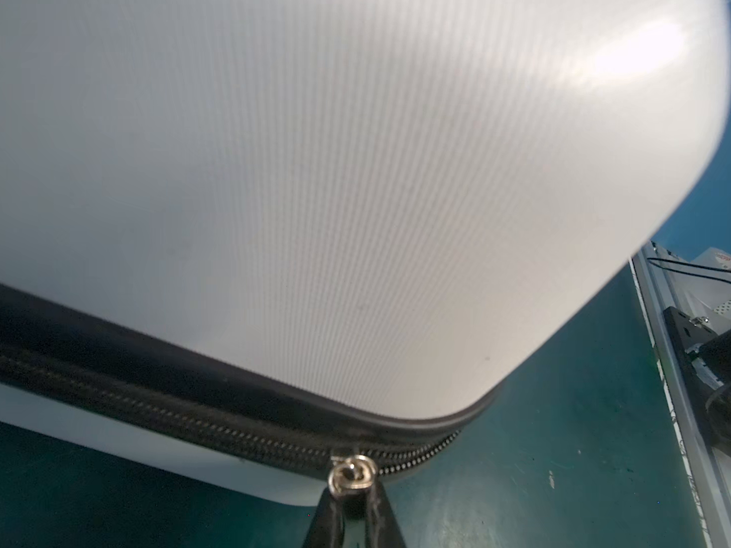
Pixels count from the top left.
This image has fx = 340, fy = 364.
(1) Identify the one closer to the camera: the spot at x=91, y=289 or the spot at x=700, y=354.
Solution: spot at x=91, y=289
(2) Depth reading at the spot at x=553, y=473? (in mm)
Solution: 238
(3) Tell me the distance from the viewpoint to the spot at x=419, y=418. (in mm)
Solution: 92
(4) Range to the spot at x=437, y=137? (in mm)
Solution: 48
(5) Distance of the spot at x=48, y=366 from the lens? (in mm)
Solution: 81
